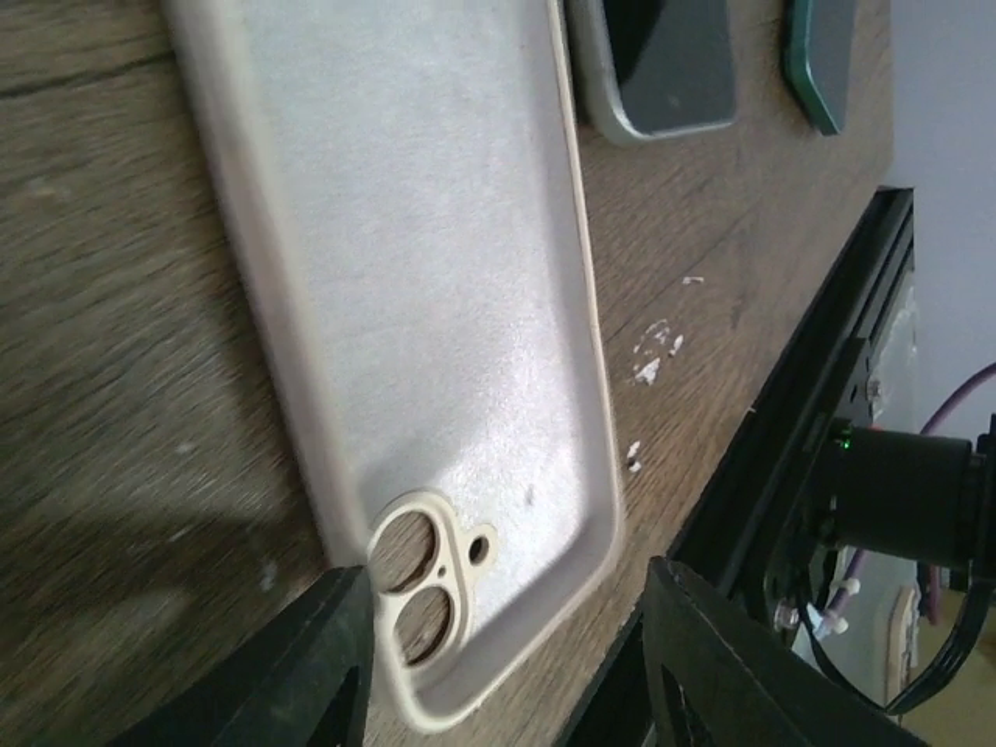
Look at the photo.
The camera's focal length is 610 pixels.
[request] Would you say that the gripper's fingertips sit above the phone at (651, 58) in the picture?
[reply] no
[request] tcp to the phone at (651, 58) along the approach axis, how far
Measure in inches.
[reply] 4.3 in
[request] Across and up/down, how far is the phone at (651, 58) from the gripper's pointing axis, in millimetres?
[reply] right 38 mm, up 81 mm
